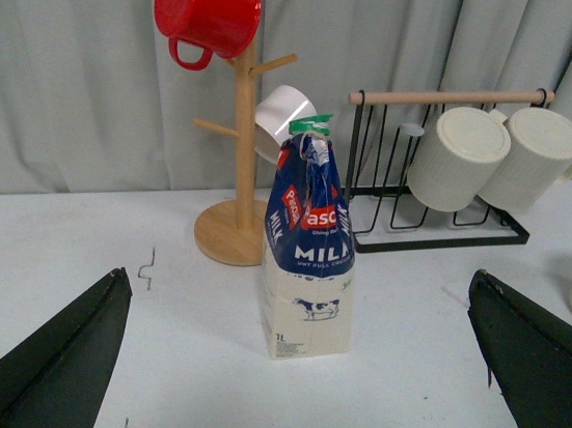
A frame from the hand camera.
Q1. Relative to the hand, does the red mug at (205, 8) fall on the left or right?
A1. left

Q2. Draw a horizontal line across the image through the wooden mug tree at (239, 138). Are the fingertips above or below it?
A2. below

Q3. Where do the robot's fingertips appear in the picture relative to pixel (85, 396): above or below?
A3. above

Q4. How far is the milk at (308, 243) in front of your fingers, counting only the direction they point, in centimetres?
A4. 16.2 centimetres

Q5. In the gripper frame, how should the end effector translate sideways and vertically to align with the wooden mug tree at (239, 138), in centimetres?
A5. left: 2.5 centimetres, then down: 11.0 centimetres

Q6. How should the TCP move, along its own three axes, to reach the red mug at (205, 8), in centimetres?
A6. left: 4.8 centimetres, then up: 2.7 centimetres, then forward: 27.8 centimetres

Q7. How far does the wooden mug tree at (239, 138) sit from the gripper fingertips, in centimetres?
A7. 35.4 centimetres

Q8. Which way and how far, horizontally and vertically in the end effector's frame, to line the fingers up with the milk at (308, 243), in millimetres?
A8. right: 31 millimetres, then down: 116 millimetres

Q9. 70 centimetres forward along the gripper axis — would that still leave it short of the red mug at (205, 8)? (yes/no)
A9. no

